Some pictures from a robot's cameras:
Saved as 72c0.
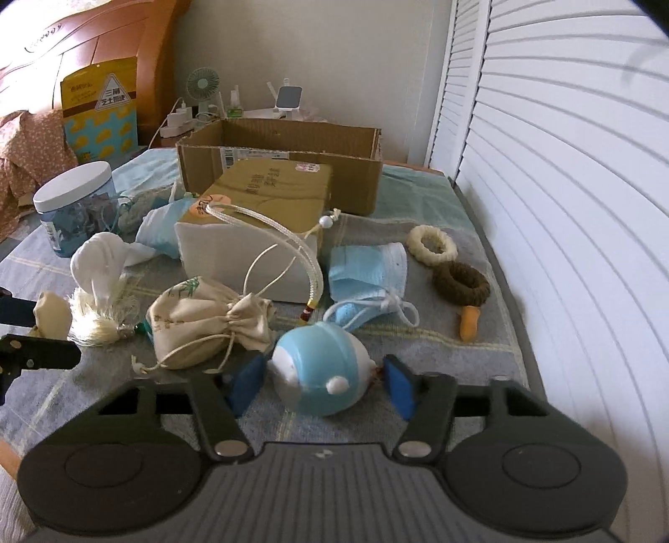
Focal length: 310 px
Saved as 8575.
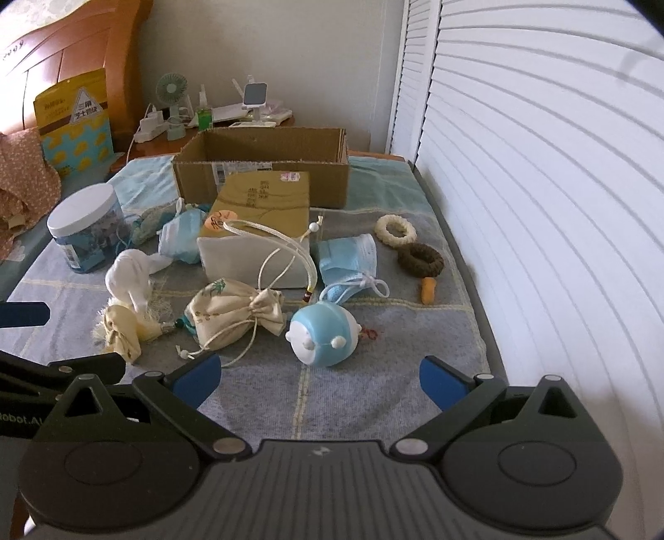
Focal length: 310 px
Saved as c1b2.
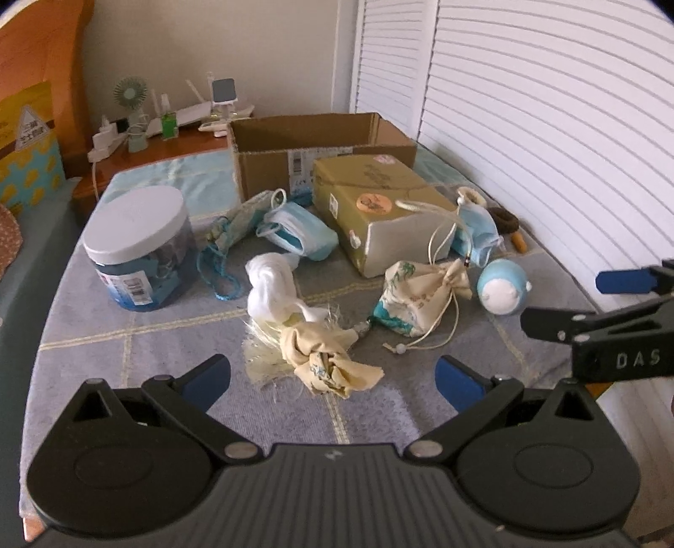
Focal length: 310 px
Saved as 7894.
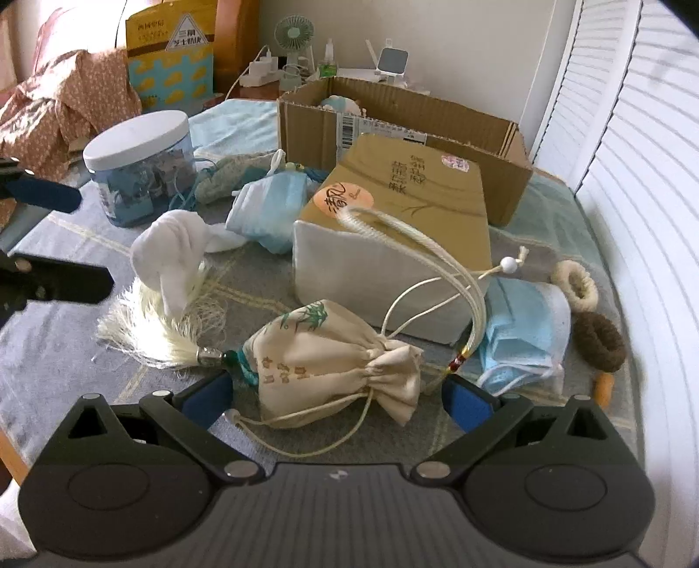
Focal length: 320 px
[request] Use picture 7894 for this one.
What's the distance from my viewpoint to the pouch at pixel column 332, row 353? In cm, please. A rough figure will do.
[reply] about 13 centimetres
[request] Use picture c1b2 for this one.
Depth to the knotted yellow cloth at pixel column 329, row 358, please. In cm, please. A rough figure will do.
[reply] about 19 centimetres
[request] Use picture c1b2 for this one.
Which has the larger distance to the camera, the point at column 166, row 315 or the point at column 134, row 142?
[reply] the point at column 134, row 142
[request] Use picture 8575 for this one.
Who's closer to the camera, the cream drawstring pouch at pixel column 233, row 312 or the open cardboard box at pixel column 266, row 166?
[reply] the cream drawstring pouch
